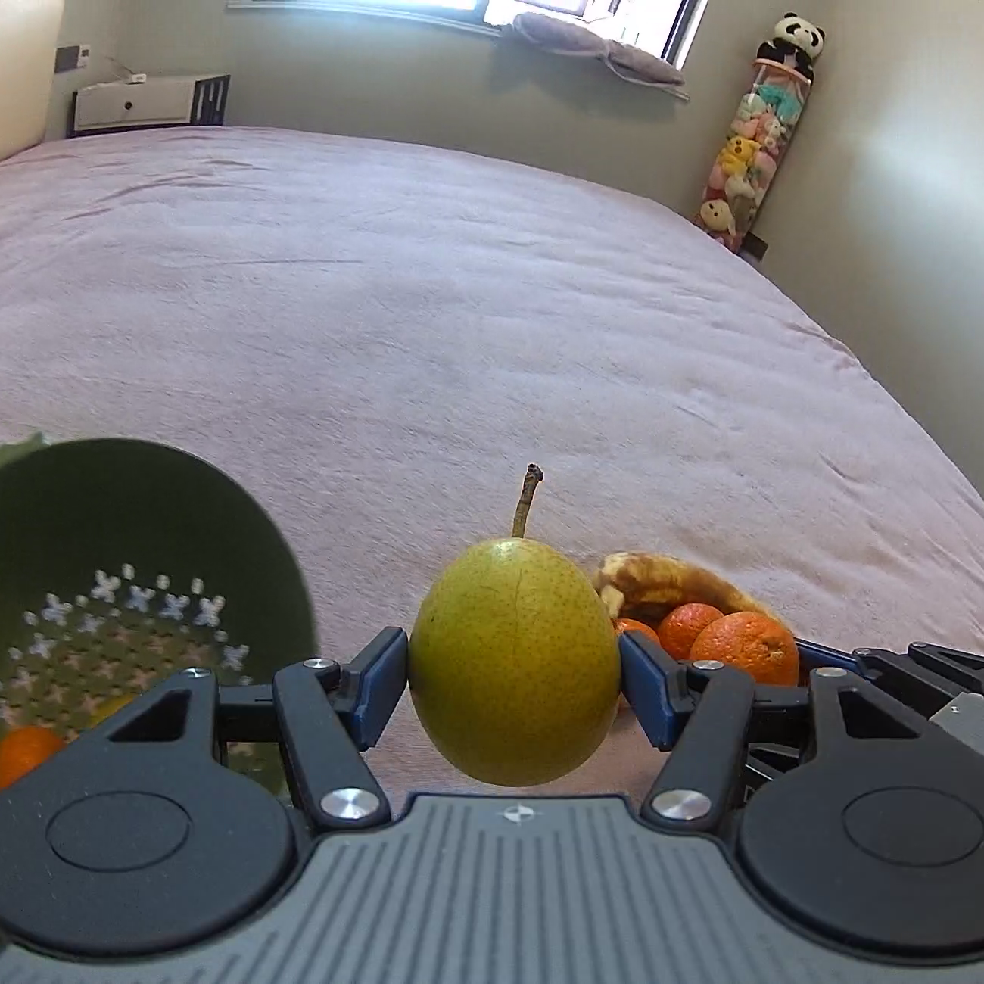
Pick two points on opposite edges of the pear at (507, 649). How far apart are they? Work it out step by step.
Physical size ≈ 6.2 cm
Endpoints: (460, 555), (569, 772)
Apparent size = √((569 - 460)² + (772 - 555)²) = 243 px
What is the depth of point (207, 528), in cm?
22.7
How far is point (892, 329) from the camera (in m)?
1.59
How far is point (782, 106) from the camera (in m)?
1.75
